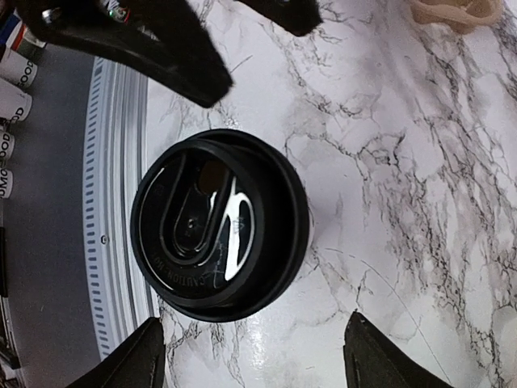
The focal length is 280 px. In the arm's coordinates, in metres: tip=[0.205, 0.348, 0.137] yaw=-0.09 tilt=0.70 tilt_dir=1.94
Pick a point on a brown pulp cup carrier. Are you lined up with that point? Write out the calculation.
Brown pulp cup carrier: pixel (462, 15)
Spot straight below the gripper: (310, 281)
Offset right in the picture ≈ 0.150 m
Offset up in the picture ≈ 0.194 m
Picture right, in the arm's axes = (cos(yaw), sin(yaw)) = (cos(-0.09), sin(-0.09)) = (0.996, -0.090)
Picture up, in the arm's axes = (-sin(yaw), cos(yaw)) = (0.090, 0.996)
Move = offset right × picture right + offset up × picture up = 0.150 × (0.996, -0.090) + 0.194 × (0.090, 0.996) = (0.167, 0.180) m
Target = tip + move = (0.205, 0.348) + (0.167, 0.180) = (0.372, 0.528) m
Distance to move = √(0.167² + 0.180²) = 0.246 m
Lined up (within 0.02 m)? 0.246 ≥ 0.02, so no
